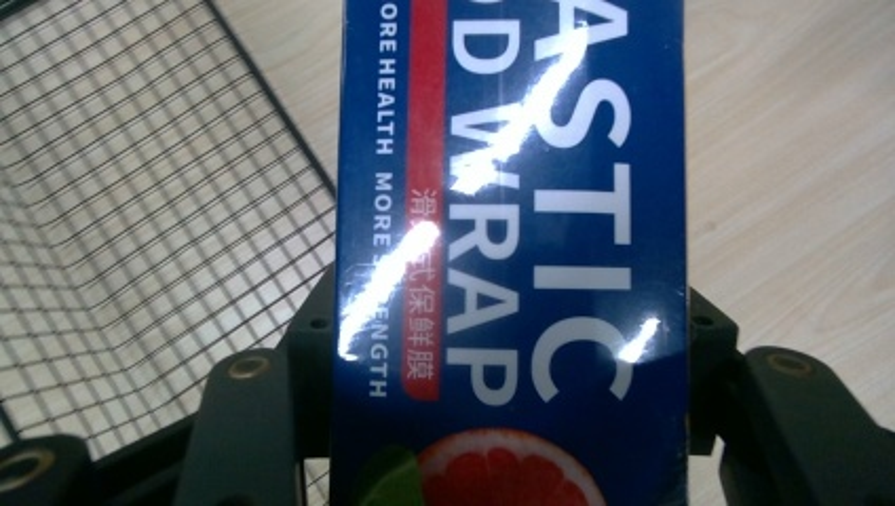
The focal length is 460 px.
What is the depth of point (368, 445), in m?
0.06
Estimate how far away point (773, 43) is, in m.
0.27
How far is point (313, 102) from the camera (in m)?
0.26
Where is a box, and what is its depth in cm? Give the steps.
Location: (511, 239)
Edge pixels: (338, 253), (684, 253)
Span in the image = 684 − 338 = 346 px
Real span ≈ 4.7 cm
Distance from the camera = focal length × real span / span in the image = 460 × 4.7 / 346 = 6.2 cm
